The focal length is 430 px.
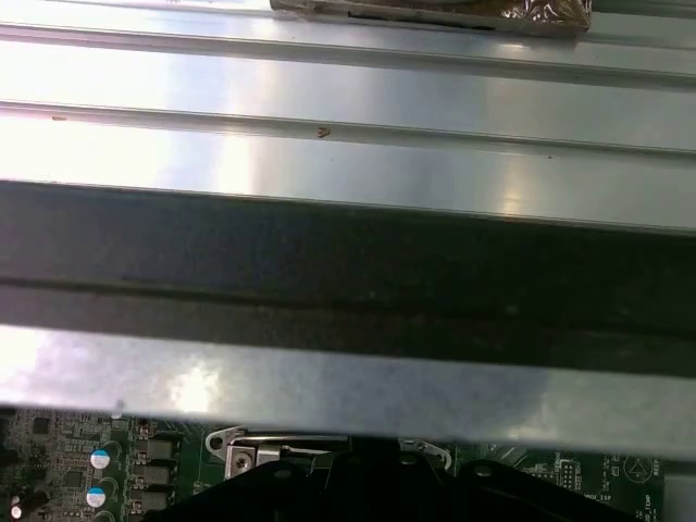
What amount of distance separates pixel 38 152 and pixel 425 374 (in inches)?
8.62

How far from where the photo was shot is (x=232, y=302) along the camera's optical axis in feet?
0.355

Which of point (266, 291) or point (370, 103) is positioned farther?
point (370, 103)

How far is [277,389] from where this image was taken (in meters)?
0.110

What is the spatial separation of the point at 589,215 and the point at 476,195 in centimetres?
5.8

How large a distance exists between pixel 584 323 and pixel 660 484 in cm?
13.0

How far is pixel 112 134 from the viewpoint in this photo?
0.705 ft

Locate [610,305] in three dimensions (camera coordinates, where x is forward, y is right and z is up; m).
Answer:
(0.106, 0.066, -0.010)

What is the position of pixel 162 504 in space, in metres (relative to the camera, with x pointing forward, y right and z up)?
(0.172, -0.074, -0.096)

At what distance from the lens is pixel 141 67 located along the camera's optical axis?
0.217 metres

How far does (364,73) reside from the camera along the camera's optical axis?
218 mm

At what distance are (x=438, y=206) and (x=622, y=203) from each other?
93 millimetres

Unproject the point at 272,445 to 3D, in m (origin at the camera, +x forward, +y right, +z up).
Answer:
(0.176, -0.030, -0.074)

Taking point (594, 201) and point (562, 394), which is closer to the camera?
point (562, 394)

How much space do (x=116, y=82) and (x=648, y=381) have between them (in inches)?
9.92

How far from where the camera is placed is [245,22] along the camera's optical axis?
218mm

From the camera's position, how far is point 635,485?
0.592 feet

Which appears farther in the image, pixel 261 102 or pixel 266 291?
pixel 261 102

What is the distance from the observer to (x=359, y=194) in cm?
21.5

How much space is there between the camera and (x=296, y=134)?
0.715ft
